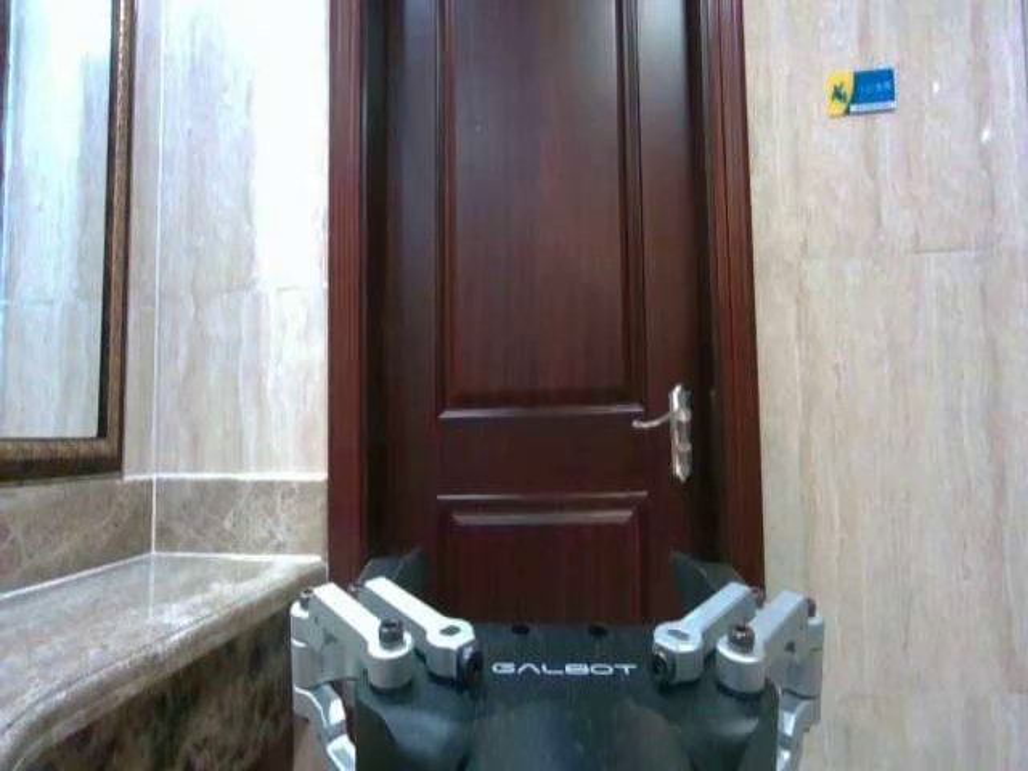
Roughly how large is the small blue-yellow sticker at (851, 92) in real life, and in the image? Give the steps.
Physical span ≈ 12.4 cm
Endpoints: (827, 95), (894, 88)
Apparent span = √((894 − 827)² + (95 − 88)²) = 67 px
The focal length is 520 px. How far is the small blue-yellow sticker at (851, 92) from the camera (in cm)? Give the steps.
Depth = focal length × physical span / apparent span = 520 × 12.4 / 67 = 96.2 cm
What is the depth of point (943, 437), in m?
0.938
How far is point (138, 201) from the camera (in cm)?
107.7
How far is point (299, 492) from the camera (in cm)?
100.8
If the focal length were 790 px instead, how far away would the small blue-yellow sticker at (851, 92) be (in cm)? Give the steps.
Depth = focal length × physical span / apparent span = 790 × 12.4 / 67 = 146.2 cm
